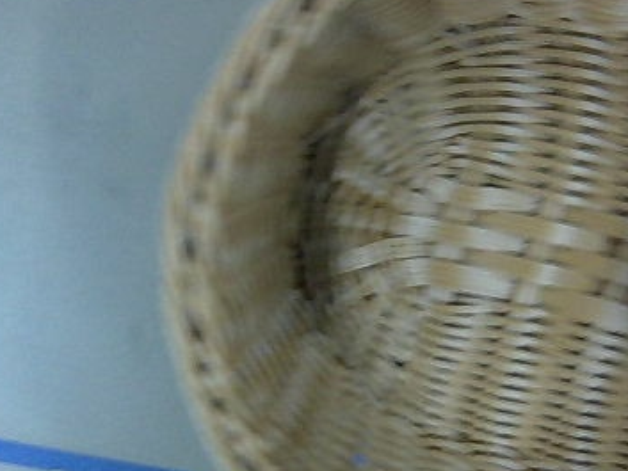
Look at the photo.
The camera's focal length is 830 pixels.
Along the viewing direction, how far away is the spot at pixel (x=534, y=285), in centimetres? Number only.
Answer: 31.2
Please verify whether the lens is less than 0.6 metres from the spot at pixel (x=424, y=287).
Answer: Yes.
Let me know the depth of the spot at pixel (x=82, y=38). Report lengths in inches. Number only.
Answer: 12.0
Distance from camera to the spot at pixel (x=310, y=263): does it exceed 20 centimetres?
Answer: Yes.
